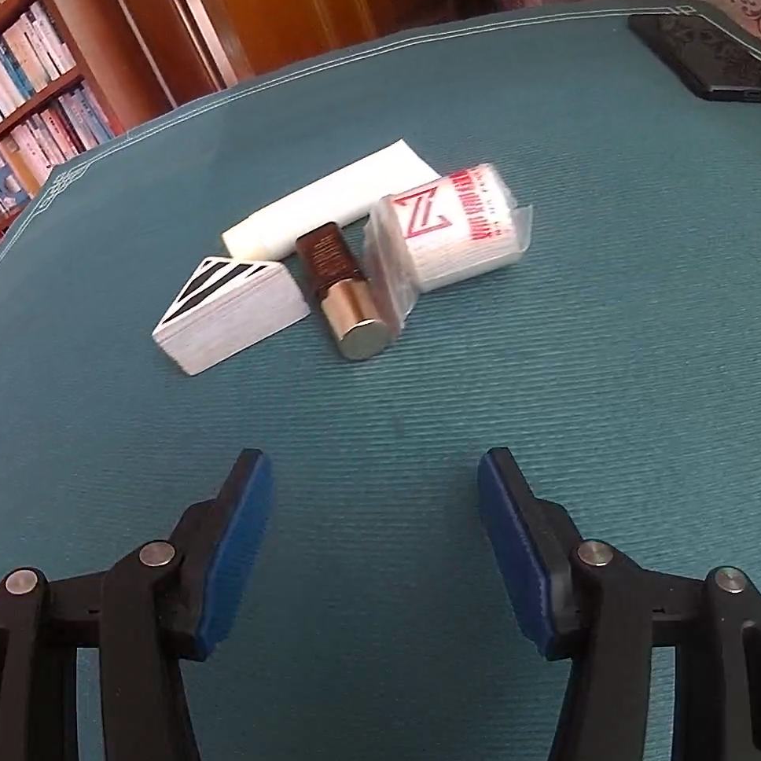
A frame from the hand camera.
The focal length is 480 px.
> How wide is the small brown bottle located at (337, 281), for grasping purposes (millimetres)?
19 mm
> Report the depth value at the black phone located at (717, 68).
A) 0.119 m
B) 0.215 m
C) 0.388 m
B)
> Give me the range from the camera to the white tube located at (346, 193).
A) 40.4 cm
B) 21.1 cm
B)
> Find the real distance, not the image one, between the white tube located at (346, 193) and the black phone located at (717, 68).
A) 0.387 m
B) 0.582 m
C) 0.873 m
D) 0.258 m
D)
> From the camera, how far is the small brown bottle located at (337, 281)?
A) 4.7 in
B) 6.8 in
B)
